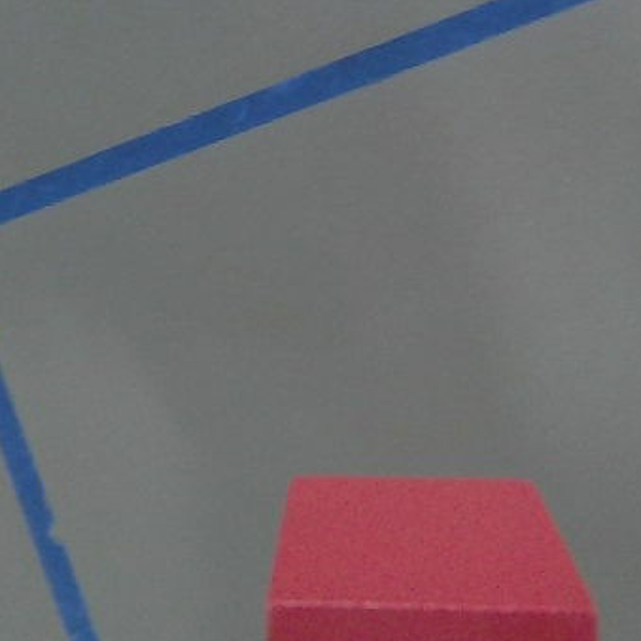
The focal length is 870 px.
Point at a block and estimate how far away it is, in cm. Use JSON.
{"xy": [413, 585], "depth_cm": 13.1}
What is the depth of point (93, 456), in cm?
27.7
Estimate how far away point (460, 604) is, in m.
0.13
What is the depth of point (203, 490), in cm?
27.2
